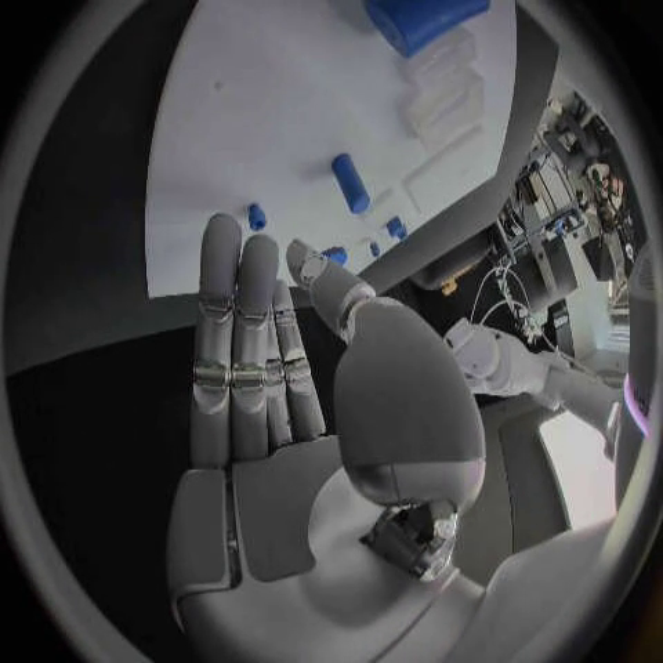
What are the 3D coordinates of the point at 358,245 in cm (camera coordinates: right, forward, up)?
(5.4, 28.9, 11.2)

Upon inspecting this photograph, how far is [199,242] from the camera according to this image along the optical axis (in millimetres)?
139

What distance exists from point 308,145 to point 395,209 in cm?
16.6

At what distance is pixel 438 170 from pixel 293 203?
0.597 ft

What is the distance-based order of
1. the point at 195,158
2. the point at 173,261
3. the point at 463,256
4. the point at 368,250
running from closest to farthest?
1. the point at 195,158
2. the point at 173,261
3. the point at 368,250
4. the point at 463,256

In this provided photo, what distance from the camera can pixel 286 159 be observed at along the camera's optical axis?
0.109 m

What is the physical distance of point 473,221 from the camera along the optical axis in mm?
394

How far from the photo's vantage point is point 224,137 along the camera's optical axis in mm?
74

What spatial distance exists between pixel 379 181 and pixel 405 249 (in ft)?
0.933

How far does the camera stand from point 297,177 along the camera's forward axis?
0.129m

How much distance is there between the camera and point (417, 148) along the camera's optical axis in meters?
0.138

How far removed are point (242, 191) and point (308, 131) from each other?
0.193 feet

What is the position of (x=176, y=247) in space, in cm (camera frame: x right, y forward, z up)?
(-13.0, 12.4, 5.8)

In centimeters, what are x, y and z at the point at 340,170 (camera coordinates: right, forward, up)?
(1.1, 11.9, 9.6)

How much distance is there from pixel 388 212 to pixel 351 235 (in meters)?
0.060

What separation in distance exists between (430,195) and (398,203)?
0.058m

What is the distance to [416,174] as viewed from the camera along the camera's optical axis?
174mm

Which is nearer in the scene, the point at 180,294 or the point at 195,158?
the point at 195,158

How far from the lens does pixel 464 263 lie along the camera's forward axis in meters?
1.160

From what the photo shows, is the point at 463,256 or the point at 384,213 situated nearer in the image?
the point at 384,213

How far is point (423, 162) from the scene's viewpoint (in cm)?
15.7

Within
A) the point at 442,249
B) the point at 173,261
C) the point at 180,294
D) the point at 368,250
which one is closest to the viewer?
the point at 173,261

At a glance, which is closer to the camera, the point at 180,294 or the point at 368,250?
the point at 180,294
